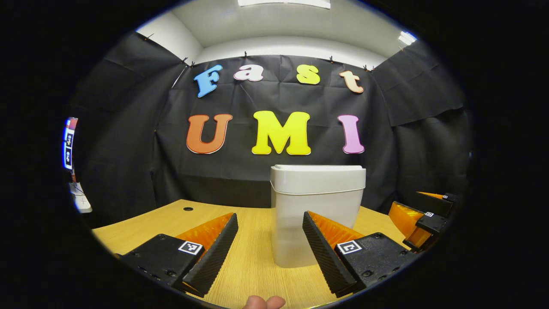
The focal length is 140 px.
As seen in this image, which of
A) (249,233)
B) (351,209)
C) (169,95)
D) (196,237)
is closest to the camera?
(196,237)

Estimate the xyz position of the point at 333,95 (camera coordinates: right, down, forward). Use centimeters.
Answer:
(42.0, -48.9, 79.6)

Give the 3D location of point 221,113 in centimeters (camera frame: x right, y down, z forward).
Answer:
(-31.6, -31.0, 75.9)

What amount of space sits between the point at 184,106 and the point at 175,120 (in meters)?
0.130

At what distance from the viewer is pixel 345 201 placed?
0.215 metres

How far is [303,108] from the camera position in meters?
0.781

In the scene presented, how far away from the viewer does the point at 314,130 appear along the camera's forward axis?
754 mm

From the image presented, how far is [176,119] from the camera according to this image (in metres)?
0.710

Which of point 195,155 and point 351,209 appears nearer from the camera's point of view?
point 351,209

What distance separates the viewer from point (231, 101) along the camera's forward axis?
0.769 m

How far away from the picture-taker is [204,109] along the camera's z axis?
29.49 inches

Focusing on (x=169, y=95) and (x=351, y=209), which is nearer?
(x=351, y=209)

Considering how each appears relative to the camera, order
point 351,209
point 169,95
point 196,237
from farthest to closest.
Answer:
point 169,95
point 351,209
point 196,237

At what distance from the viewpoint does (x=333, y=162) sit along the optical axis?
73.2 cm

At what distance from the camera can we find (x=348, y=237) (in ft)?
0.268

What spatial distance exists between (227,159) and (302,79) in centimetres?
79.3

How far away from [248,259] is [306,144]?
0.670m

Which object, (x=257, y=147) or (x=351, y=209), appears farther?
(x=257, y=147)

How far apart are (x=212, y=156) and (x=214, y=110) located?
0.335m

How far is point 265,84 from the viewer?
0.780 meters

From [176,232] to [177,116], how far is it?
780mm

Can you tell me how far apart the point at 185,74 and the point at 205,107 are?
1.584ft

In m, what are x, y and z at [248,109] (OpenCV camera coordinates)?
(-0.150, -0.333, 0.769)
